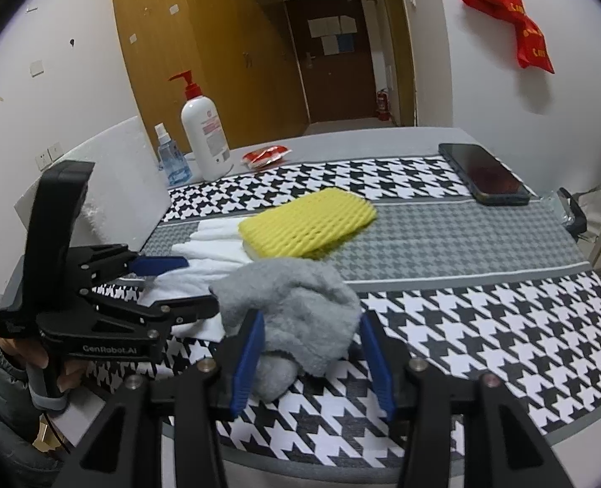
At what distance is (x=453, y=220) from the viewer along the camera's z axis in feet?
0.692

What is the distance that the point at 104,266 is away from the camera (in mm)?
165

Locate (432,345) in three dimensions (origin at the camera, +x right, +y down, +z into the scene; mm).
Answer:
(79, 61, 131)

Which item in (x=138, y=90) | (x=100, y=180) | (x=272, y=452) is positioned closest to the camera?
(x=272, y=452)

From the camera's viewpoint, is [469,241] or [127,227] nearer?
[469,241]

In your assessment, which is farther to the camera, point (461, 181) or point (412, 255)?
point (461, 181)

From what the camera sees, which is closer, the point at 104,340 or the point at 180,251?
the point at 104,340

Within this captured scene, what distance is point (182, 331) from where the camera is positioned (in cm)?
17.9

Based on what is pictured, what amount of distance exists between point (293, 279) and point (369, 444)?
9.8 centimetres

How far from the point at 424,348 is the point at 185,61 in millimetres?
1651

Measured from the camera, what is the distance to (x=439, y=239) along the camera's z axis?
0.196m

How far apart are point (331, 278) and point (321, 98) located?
3.893m

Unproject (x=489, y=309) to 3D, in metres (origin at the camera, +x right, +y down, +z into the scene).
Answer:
(0.127, 0.044, 0.135)

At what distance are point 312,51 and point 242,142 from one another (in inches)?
95.96

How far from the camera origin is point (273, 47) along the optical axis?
7.092 feet

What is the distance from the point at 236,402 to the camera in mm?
67

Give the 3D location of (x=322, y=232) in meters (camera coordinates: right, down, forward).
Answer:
(0.018, -0.010, 0.216)

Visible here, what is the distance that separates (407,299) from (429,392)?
0.109m

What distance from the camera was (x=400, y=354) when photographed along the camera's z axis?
82mm

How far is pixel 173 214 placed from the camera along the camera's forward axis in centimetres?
35.2

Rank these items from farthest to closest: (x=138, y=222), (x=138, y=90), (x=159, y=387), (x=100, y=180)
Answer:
1. (x=138, y=90)
2. (x=138, y=222)
3. (x=100, y=180)
4. (x=159, y=387)

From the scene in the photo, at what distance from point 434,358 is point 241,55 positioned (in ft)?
6.927

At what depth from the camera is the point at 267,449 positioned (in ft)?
0.341
